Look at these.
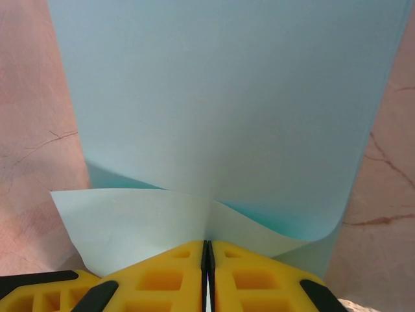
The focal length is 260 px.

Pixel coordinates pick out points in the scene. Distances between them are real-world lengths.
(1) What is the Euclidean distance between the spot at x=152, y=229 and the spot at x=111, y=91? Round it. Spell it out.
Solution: Two inches.
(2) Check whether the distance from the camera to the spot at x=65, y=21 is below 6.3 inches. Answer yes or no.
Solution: Yes.
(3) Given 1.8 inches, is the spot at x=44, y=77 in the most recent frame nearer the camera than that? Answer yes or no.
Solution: No.
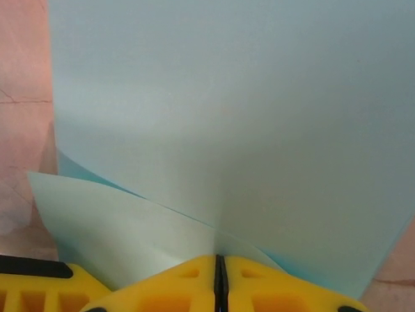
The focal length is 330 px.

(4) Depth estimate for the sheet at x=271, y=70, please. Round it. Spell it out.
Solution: Three inches.
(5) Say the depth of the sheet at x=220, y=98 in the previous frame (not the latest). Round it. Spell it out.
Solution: Three inches.
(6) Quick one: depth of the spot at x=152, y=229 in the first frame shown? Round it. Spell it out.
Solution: Four inches.
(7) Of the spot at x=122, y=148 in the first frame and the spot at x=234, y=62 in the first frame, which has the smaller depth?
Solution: The spot at x=234, y=62 in the first frame.
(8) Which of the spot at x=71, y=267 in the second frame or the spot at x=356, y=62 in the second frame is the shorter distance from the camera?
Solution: The spot at x=356, y=62 in the second frame.
